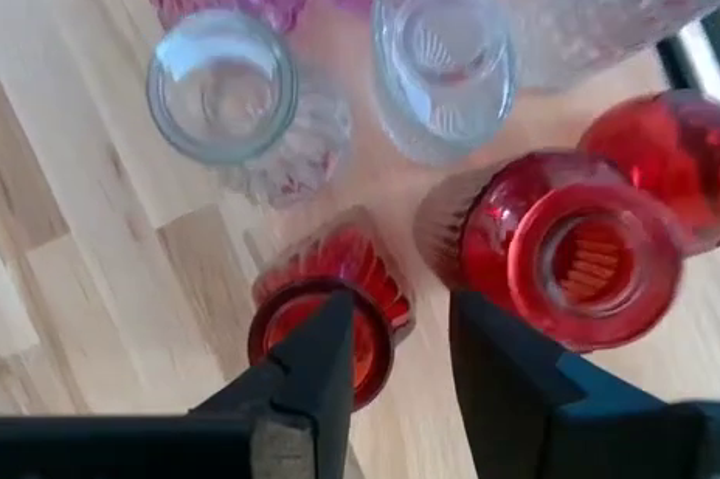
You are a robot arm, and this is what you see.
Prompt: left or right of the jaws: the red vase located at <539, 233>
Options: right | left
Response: right

